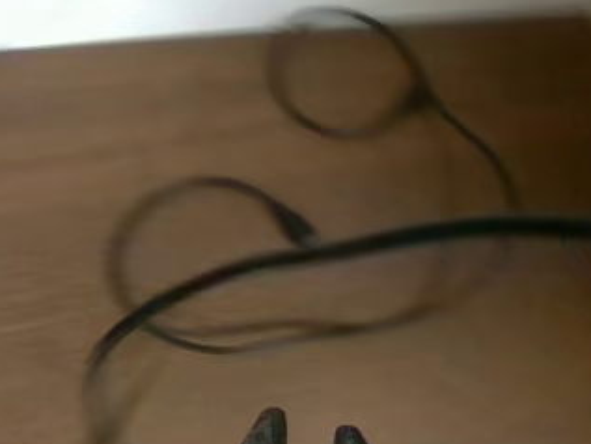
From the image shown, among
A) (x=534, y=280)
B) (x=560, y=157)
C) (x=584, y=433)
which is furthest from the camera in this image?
(x=560, y=157)

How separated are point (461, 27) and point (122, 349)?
1.466 feet

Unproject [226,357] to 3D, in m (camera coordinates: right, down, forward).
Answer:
(-0.052, 0.102, 0.460)

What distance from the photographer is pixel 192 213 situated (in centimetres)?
49.8

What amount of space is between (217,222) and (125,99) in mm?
137

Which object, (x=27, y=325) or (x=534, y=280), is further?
(x=534, y=280)

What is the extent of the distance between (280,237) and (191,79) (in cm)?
16.7

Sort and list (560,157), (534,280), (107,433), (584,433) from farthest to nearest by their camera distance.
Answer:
1. (560,157)
2. (534,280)
3. (584,433)
4. (107,433)

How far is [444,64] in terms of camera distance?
1.936 ft

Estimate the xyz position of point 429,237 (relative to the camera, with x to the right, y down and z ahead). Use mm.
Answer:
(116, 14, 520)

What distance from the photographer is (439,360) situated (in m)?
0.483

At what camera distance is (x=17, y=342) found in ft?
1.455

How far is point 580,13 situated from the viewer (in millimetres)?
643

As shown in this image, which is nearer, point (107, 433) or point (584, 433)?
point (107, 433)

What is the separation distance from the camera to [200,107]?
0.534 metres

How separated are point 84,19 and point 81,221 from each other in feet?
0.562

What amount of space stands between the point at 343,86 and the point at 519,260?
0.732ft

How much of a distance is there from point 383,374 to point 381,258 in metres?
0.095

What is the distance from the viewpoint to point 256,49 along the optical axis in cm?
56.4

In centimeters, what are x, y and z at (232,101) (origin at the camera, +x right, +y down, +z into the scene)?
(-5.6, -10.7, 54.0)

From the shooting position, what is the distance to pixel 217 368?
1.497 ft

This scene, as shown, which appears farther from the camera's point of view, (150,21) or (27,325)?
(150,21)

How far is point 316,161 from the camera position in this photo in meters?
0.532
